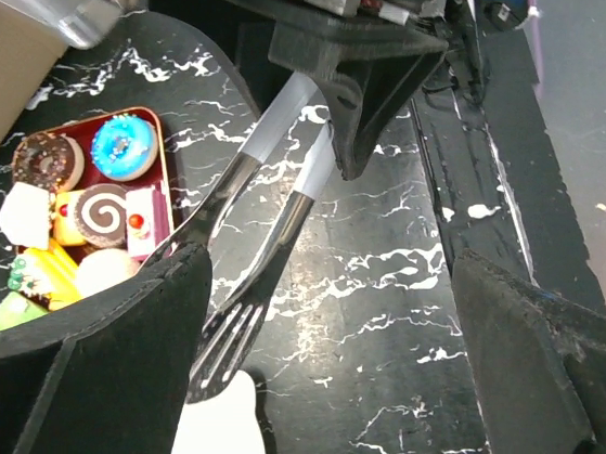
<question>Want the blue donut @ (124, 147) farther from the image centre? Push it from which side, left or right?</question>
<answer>Right</answer>
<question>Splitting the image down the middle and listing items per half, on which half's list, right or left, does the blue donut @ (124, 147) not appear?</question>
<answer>Right</answer>
